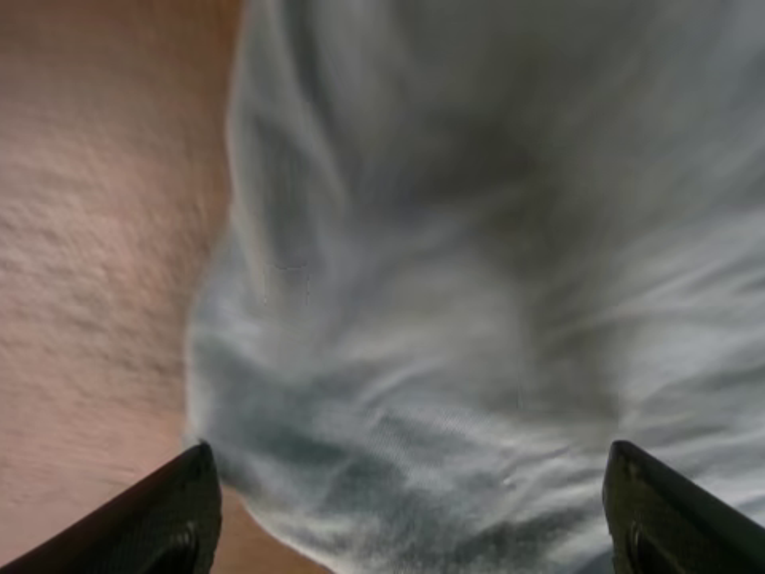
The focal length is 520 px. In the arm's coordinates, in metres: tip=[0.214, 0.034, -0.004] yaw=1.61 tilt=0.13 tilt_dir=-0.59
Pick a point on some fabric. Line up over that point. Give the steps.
Fabric: at (571, 249)
Going straight down, the gripper lands at: (413, 446)
Offset right in the picture ≈ 0.023 m
Offset up in the picture ≈ 0.044 m
Picture right, in the arm's axes = (cos(yaw), sin(yaw)) = (cos(1.61), sin(1.61)) = (-0.039, 0.999)
Picture up, in the arm's axes = (-sin(yaw), cos(yaw)) = (-0.999, -0.039)
Move = offset right × picture right + offset up × picture up = 0.023 × (-0.039, 0.999) + 0.044 × (-0.999, -0.039) = (-0.045, 0.021) m
New position = tip + move = (0.214, 0.034) + (-0.045, 0.021) = (0.169, 0.055) m
Distance to move = √((-0.045)² + 0.021²) = 0.050 m
Already lined up (within 0.02 m)? 0.050 ≥ 0.02, so no
